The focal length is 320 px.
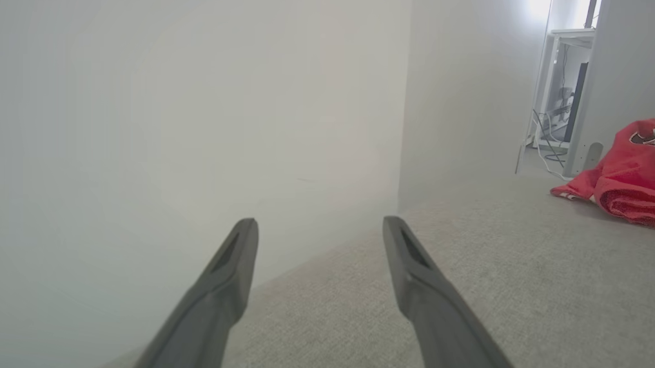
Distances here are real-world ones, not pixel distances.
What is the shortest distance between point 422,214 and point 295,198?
180 millimetres

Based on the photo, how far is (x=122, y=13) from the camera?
268 mm

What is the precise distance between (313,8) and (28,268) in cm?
40.8

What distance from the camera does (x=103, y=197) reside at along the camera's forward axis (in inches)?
11.34

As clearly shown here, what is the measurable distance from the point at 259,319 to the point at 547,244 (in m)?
0.256

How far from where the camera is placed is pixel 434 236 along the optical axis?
0.995 ft

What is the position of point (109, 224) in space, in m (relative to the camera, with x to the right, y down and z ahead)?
(-0.210, 0.039, 0.296)

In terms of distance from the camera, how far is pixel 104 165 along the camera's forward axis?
28.4 centimetres

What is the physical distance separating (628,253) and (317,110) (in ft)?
1.210

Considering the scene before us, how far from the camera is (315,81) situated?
1.410 ft

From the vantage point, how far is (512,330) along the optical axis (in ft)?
0.579

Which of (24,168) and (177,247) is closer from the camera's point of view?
(24,168)

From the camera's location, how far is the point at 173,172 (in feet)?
1.074

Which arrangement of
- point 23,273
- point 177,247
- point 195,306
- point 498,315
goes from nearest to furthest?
point 195,306, point 498,315, point 23,273, point 177,247

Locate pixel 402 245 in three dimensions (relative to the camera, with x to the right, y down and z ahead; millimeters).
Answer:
(22, 18, 90)

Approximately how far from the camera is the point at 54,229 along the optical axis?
0.874 ft

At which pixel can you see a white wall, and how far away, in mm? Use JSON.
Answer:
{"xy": [172, 111], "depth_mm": 315}

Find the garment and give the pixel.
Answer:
(643, 189)

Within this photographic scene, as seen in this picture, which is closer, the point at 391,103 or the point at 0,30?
the point at 0,30
